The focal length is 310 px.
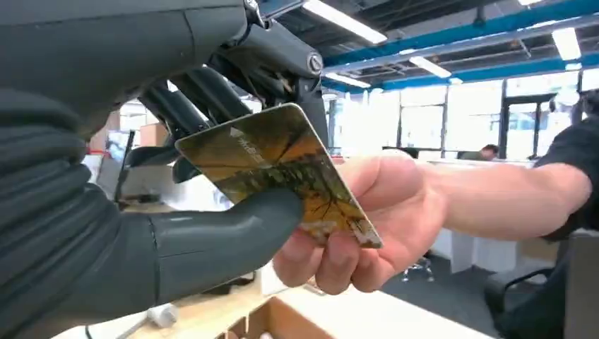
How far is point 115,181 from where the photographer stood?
4.316 feet
